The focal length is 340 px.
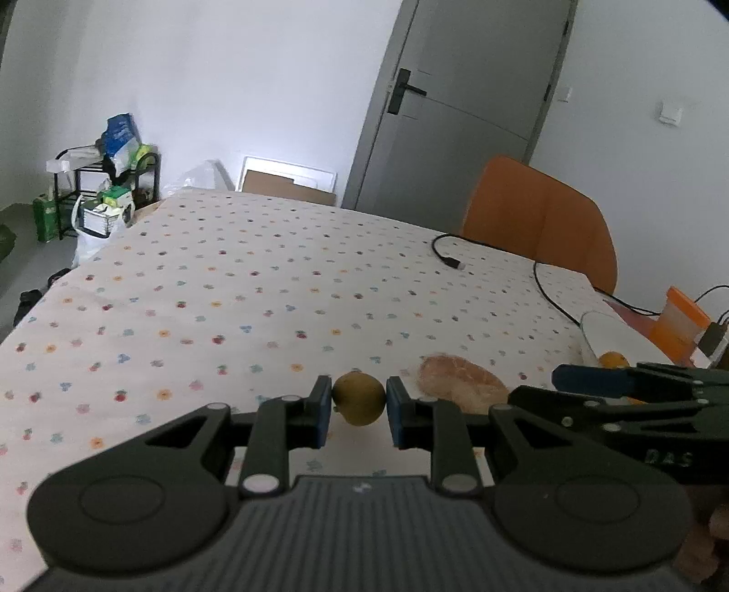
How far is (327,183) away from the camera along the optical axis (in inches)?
59.73

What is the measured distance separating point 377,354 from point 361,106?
145.9 centimetres

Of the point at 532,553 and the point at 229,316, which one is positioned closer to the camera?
the point at 532,553

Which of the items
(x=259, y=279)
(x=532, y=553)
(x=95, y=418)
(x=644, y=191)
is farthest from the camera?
(x=644, y=191)

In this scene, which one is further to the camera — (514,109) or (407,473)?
(514,109)

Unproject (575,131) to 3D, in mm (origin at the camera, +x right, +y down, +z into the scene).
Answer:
(946, -775, 1154)

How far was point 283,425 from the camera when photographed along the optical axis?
86 mm

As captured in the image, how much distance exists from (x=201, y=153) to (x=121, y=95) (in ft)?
1.958

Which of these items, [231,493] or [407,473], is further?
[407,473]

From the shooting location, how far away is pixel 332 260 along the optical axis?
1.057 feet

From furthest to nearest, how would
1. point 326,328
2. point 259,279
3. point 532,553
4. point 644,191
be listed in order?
point 644,191
point 259,279
point 326,328
point 532,553

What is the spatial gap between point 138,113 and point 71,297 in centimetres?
166.4

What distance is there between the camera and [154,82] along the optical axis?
113.3 centimetres

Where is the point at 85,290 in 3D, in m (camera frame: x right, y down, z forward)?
(-0.203, -0.011, 0.186)

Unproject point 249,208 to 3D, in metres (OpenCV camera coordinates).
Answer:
(-0.137, -0.116, 0.381)

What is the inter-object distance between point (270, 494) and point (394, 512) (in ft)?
0.079

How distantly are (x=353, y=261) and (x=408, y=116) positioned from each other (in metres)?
1.341

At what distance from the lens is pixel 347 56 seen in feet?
3.965

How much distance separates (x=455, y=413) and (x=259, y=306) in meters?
0.176

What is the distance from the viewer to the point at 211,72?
1.169 metres

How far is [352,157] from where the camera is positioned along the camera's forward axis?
4.863ft

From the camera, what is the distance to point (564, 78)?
3.905 ft

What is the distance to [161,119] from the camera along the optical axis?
1.252 m
